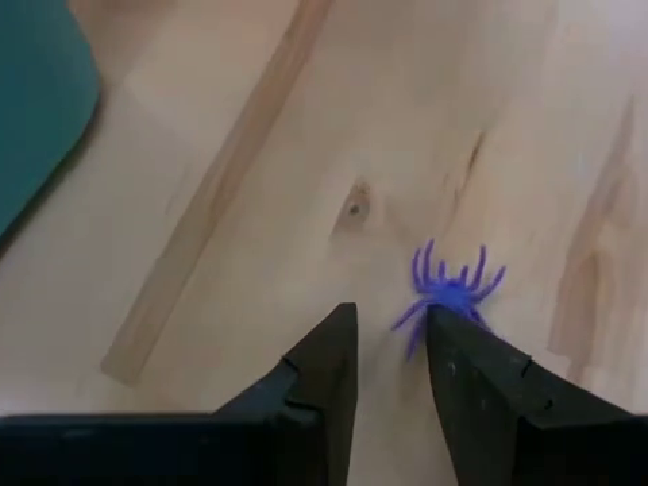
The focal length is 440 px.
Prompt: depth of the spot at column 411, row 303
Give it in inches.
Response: 4.6

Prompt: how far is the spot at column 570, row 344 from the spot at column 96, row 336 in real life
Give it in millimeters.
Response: 127

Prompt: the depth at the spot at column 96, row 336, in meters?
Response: 0.123

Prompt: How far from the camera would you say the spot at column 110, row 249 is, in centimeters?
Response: 13.1

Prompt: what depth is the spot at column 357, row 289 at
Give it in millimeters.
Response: 120

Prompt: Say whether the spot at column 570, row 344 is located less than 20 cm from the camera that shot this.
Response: Yes

